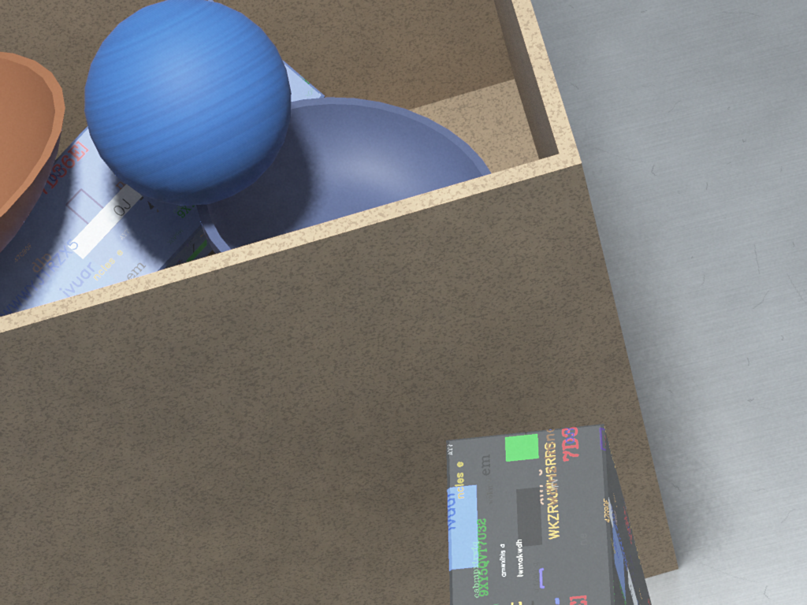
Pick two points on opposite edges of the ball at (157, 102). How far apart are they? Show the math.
True size ≈ 5.6 cm
Edge pixels: (84, 102), (290, 102)
Size in the image = 290 - 84 = 206 px
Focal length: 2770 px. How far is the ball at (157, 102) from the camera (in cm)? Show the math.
Depth = focal length × true size / size in the image = 2770 × 5.6 / 206 = 75.3 cm
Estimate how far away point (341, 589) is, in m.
0.809
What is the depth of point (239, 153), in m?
0.742
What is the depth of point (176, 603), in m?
0.795
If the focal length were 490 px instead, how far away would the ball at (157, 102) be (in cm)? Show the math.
Depth = focal length × true size / size in the image = 490 × 5.6 / 206 = 13.3 cm
